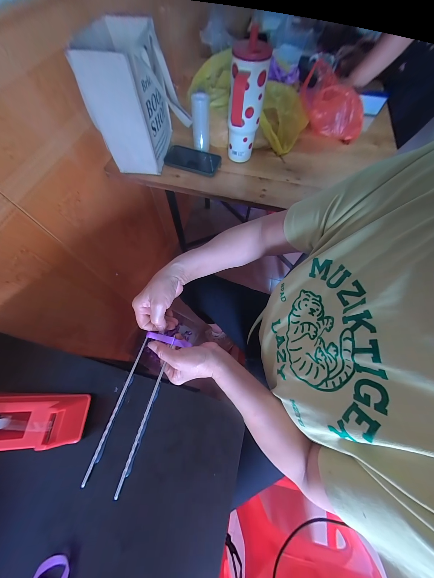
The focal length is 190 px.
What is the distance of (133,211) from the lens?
28.65 inches

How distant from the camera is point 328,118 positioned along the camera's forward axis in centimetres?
59.7

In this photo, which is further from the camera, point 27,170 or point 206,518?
point 27,170

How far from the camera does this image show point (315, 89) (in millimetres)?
599

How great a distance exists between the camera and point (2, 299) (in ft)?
1.262

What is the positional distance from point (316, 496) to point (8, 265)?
657 millimetres

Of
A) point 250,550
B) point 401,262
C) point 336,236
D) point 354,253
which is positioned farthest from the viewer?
point 250,550

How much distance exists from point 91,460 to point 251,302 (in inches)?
20.12

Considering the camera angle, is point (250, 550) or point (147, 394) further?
point (250, 550)

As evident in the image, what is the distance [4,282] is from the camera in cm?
38.4

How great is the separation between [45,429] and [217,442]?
0.742 feet

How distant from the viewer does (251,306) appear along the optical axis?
63.3 cm

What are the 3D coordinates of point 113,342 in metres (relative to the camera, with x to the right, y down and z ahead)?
(-0.451, 0.234, 0.806)

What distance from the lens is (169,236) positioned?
1030 millimetres

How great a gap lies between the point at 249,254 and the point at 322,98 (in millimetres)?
603

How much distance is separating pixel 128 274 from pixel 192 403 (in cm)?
67.1

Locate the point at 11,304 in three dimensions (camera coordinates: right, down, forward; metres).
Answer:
(-0.445, 0.035, 0.402)

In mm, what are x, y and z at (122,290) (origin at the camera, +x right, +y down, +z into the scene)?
(-408, 5, 803)

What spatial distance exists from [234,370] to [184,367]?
0.080m

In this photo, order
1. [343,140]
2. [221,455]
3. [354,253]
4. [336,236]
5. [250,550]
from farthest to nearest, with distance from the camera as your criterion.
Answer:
1. [343,140]
2. [250,550]
3. [221,455]
4. [336,236]
5. [354,253]

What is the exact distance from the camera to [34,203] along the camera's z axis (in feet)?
1.319

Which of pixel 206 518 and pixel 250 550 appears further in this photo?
pixel 250 550

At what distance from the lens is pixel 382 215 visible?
185 mm
